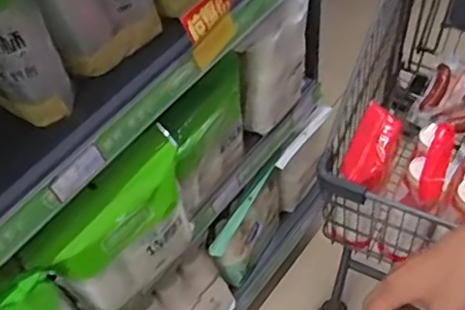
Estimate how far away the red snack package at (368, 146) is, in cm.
87.9
